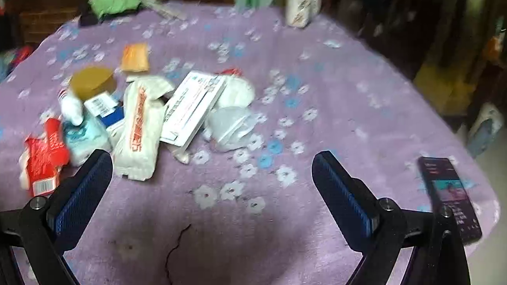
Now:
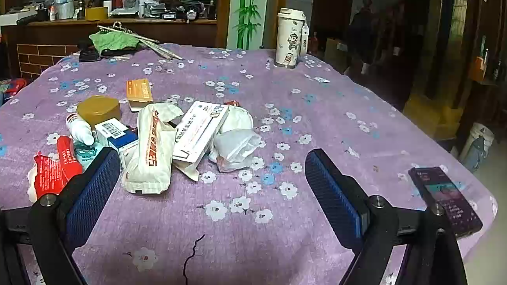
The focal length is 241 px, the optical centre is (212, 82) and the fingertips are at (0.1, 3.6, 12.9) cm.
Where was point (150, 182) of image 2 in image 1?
[134, 168]
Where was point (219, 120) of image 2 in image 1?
[214, 95]
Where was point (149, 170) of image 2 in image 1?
[133, 155]
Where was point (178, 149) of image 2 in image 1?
[166, 130]
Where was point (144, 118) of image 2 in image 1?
[130, 97]
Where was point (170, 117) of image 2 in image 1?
[159, 94]
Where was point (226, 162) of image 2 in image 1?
[219, 143]
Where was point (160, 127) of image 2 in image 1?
[148, 105]
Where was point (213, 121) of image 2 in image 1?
[207, 96]
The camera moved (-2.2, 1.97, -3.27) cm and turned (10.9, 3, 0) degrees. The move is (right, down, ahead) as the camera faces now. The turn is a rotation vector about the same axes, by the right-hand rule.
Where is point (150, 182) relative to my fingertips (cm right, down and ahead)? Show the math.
Same point in image 1: (134, 168)
Lens distortion: large, but it mostly cancels out here
With the camera's turn undone = (134, 168) rotated by (-10.9, -3, 0) degrees = (112, 227)
Disparity in y = 227 − 182 = 45 px
Pixels from centre = 227 − 82 = 145 px
Depth = (focal length × move down − pixels from centre × move ahead) / disparity = (241 × 1.97 − 145 × (-3.27)) / 45 = (474.77 − (-474.15)) / 45 = 948.92 / 45 = 21.1 cm
Right of the camera ≈ -6.0 cm
Down from the camera ≈ 9.6 cm
From the fingertips = (right, down, depth) − fingertips = (-6.0, 9.6, 21.1) − (0.1, 3.6, 12.9) = (-6.1, 6.0, 8.2) cm
Is that point where the fingertips would close? no
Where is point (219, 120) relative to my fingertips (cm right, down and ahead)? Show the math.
Same point in image 1: (214, 95)
Lens distortion: small
With the camera's turn undone = (214, 95) rotated by (-10.9, -3, 0) degrees = (201, 142)
Disparity in y = 142 − 120 = 22 px
Pixels from centre = 142 − 82 = 60 px
Depth = (focal length × move down − pixels from centre × move ahead) / disparity = (241 × 1.97 − 60 × (-3.27)) / 22 = (474.77 − (-196.2)) / 22 = 670.97 / 22 = 30.5 cm
Right of the camera = (x − centre x) × depth / focal length = (219 − 212) × 30.5 / 241 = 0.9 cm
Down from the camera = (y − centre y) × depth / focal length = (120 − 82) × 30.5 / 241 = 4.8 cm
From the fingertips = (right, down, depth) − fingertips = (0.9, 4.8, 30.5) − (0.1, 3.6, 12.9) = (0.8, 1.2, 17.6) cm
Is that point where the fingertips would close? no
